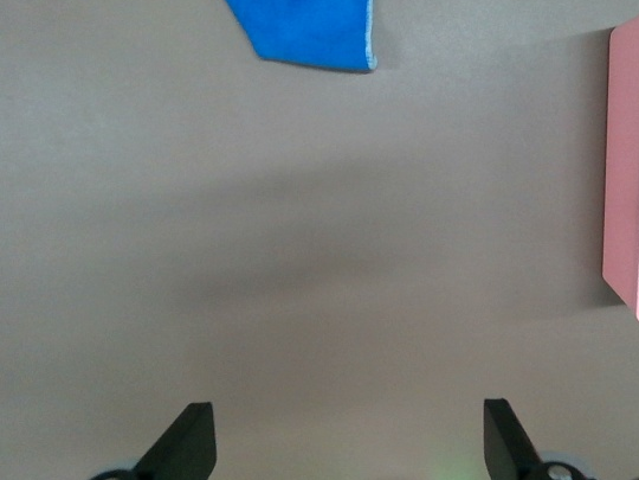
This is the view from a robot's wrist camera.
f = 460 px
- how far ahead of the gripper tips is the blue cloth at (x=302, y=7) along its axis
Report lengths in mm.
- Approximately 352 millimeters.
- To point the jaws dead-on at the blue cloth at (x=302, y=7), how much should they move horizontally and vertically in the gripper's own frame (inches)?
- Move 2.7 inches left and 10.5 inches up.
